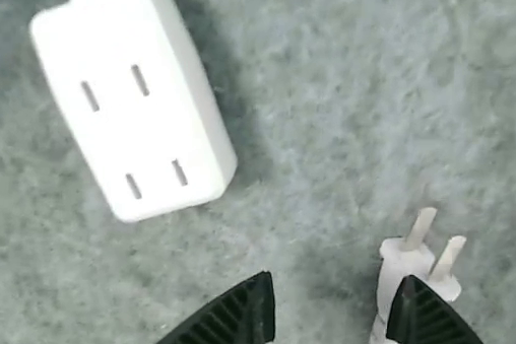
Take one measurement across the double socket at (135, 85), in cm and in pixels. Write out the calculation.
True span: about 3.3 cm
Endpoints: (63, 115), (200, 59)
Apparent span = sqrt((200 - 63)^2 + (115 - 59)^2) = 148 px
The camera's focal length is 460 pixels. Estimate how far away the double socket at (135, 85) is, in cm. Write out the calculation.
Distance = focal length * true span / apparent span = 460 * 3.3 / 148 = 10.3 cm
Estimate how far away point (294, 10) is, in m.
0.109
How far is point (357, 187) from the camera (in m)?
0.130
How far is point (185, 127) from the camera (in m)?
0.102
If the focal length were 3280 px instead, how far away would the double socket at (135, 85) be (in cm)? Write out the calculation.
Distance = focal length * true span / apparent span = 3280 * 3.3 / 148 = 73.1 cm
